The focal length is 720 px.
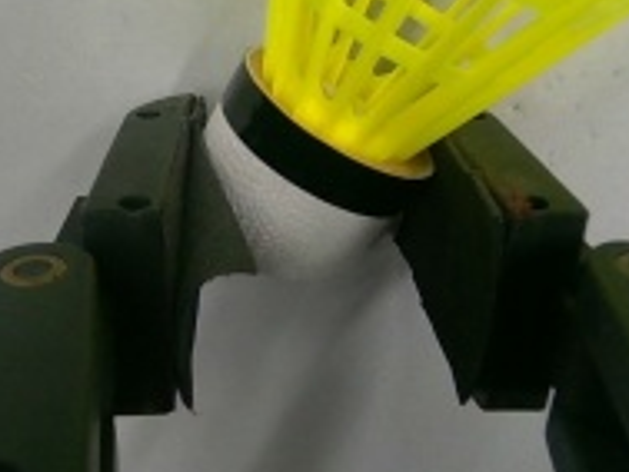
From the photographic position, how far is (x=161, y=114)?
0.099 m

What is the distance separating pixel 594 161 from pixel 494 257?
0.042m

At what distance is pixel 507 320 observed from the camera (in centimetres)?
8.2

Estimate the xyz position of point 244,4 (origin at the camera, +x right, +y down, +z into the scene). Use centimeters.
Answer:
(-1.0, -3.2, 9.9)

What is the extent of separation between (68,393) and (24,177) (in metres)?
0.053

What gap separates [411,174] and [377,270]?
26 mm

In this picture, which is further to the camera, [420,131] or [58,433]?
[420,131]

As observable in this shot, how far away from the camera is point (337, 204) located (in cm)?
9.1

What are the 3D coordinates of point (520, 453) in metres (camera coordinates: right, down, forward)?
(0.034, 0.037, 0.125)

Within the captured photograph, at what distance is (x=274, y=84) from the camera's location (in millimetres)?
89

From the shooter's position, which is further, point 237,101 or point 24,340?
point 237,101

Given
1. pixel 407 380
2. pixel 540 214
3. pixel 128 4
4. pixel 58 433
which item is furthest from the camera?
pixel 407 380

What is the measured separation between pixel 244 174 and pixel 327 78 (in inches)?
0.63

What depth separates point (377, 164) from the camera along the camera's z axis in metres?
0.090

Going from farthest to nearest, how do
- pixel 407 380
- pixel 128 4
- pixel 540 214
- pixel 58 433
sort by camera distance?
pixel 407 380
pixel 128 4
pixel 540 214
pixel 58 433

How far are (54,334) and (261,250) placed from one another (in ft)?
0.114

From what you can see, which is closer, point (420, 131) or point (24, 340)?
point (24, 340)

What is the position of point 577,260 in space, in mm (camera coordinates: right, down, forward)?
(29, 3, 81)

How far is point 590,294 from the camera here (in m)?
0.078

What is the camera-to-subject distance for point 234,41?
0.100 metres

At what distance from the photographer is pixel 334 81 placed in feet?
0.283

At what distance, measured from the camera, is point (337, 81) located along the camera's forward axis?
0.086m

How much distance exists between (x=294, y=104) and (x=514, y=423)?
69 mm
